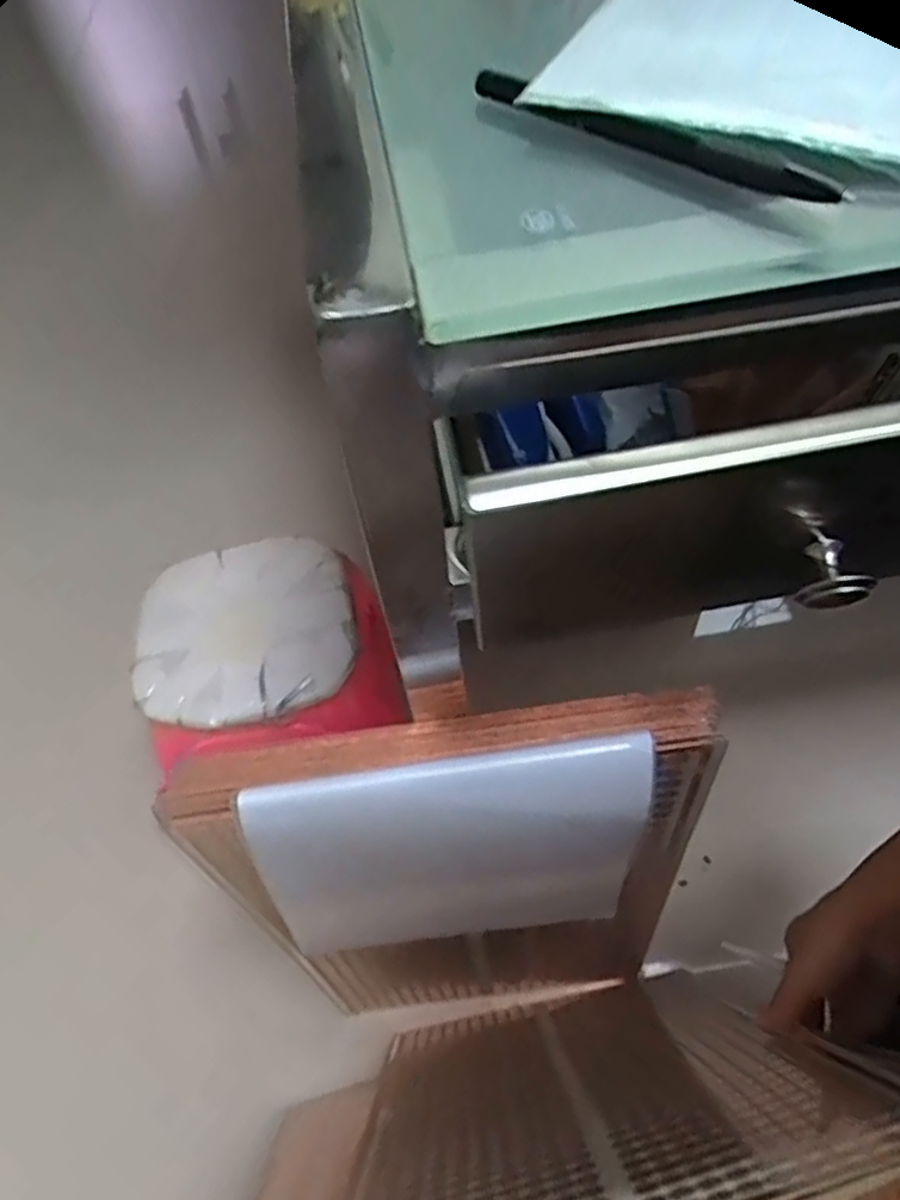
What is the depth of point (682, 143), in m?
0.219
